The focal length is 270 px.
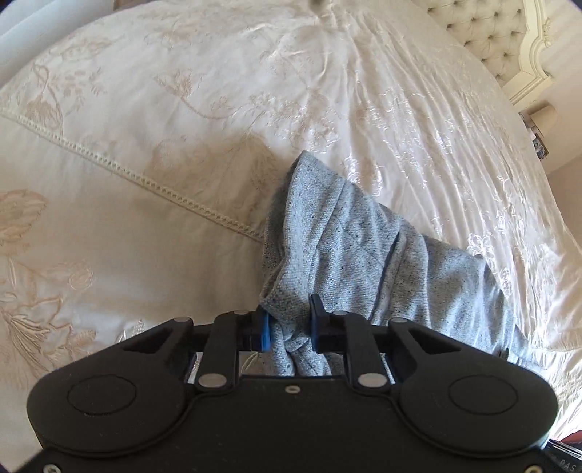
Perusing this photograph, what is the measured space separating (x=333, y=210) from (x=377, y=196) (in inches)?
3.96

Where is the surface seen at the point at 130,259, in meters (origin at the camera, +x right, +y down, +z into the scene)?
(-0.103, 0.015, 0.147)

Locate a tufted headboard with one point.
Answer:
(491,40)

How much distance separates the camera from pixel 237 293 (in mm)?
168

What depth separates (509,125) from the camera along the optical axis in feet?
3.101

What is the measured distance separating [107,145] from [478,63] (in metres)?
1.835

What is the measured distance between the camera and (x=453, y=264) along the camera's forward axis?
244mm

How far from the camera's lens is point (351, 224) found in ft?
0.630

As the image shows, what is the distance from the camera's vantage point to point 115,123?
166 mm

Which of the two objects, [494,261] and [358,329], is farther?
[494,261]

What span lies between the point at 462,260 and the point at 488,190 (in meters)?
0.318

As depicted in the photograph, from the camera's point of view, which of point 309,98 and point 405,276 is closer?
point 405,276

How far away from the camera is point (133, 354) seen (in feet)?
0.200

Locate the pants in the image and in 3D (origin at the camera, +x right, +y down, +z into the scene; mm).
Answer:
(349, 247), at (39, 8, 185)

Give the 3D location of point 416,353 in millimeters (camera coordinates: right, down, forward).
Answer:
(36, 34, 67)

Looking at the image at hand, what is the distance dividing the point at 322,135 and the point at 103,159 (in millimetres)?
205

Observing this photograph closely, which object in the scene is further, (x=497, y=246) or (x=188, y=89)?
(x=497, y=246)

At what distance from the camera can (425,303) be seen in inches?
7.67

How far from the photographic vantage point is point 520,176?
69.1 centimetres
